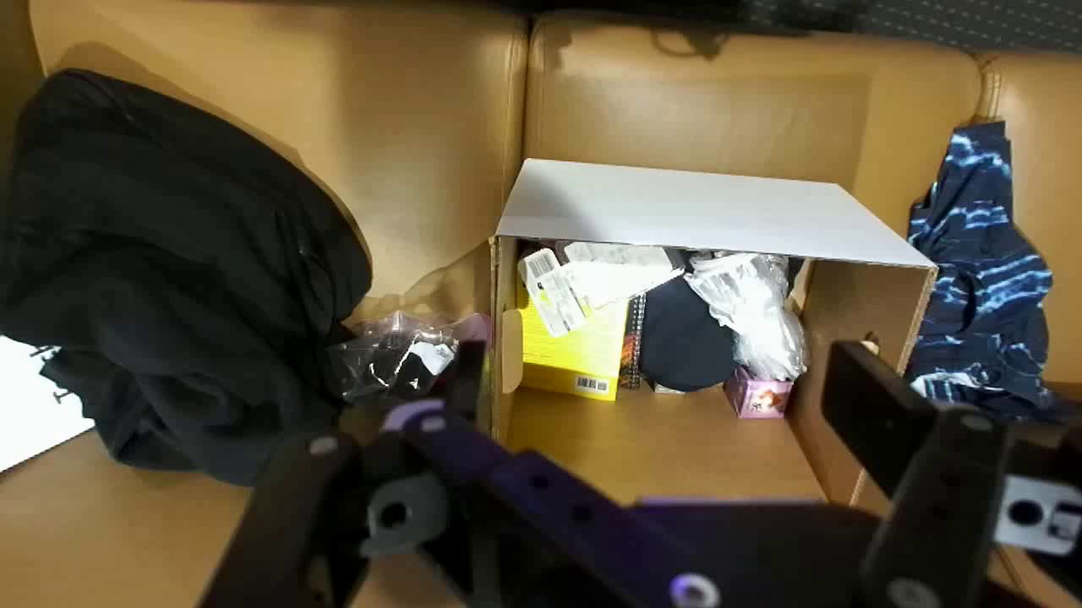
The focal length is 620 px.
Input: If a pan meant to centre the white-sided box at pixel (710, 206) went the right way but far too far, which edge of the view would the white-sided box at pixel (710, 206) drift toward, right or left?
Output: left
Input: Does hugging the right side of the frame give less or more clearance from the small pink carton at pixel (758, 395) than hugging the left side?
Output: less
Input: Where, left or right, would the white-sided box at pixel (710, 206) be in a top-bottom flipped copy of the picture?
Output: right
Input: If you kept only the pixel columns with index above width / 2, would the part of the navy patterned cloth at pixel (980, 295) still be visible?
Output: yes
